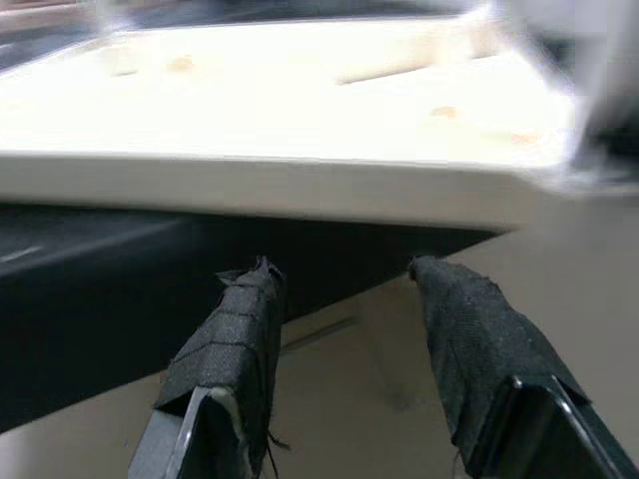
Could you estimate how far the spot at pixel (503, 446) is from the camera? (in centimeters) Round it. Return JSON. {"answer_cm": 6}
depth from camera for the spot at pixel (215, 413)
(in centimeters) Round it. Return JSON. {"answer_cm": 6}
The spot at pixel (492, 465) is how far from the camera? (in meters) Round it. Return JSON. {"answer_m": 0.07}
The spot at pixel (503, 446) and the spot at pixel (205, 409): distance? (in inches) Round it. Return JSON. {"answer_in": 2}
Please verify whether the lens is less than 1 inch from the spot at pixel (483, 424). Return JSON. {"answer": false}
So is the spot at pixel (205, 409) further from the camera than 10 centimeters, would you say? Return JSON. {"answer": false}
